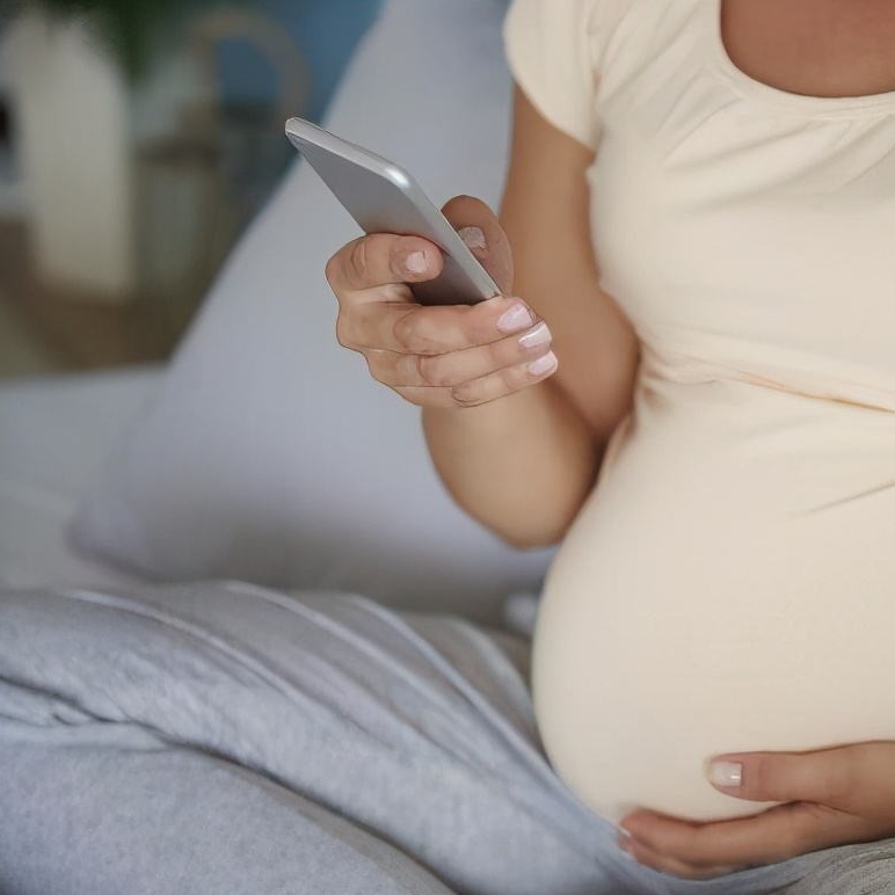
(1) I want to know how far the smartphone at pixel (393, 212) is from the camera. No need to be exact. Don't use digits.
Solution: Eighty-six centimetres.
